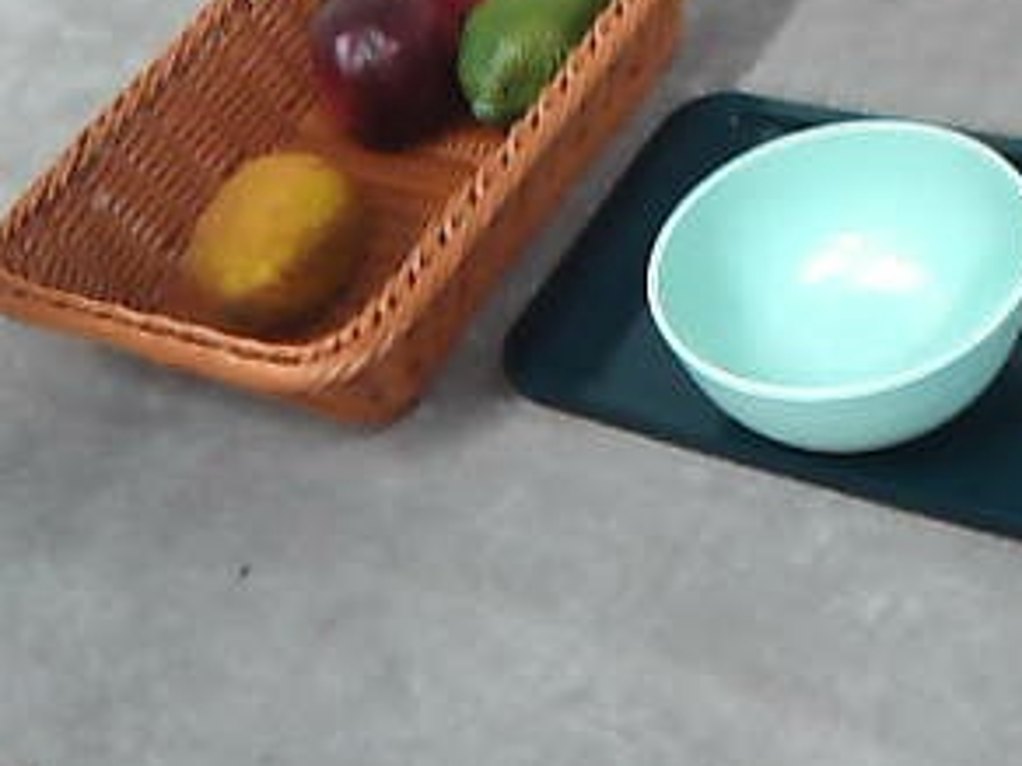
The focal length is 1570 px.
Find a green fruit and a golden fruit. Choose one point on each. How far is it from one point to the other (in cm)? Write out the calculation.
Green fruit: pixel (530, 33), depth: about 59.6 cm
Golden fruit: pixel (278, 236), depth: about 55.0 cm
Offset across the image: about 11.8 cm
Depth offset = 59.6 - 55.0 = 4.6 cm
Straight-line distance = sqrt(offset across the image^2 + depth offset^2) = sqrt(11.8^2 + 4.6^2) = 12.7 cm
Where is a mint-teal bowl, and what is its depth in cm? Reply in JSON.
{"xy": [841, 278], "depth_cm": 53.4}
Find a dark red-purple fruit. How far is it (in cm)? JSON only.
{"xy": [390, 54], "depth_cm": 60.8}
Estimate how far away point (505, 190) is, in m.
0.547
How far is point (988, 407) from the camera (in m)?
0.501
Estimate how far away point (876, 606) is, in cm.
46.6
